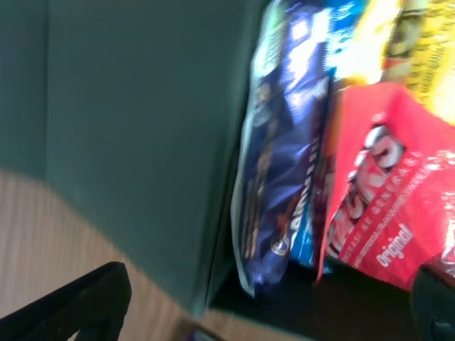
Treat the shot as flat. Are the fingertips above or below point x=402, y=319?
Above
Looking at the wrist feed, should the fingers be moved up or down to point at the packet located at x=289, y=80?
Up
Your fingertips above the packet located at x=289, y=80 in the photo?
No
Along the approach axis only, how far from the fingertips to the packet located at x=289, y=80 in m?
0.052 m
